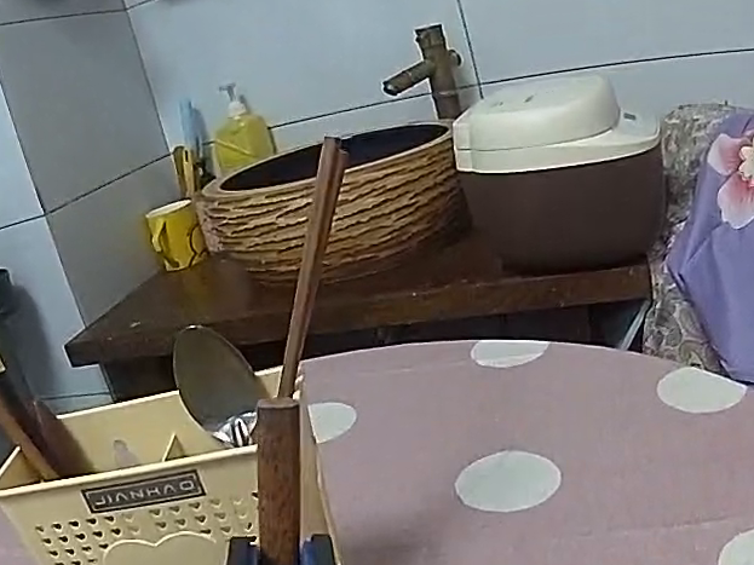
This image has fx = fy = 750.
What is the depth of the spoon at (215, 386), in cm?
36.0
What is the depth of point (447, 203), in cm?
91.6
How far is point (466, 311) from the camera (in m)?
0.826
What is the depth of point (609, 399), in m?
0.519
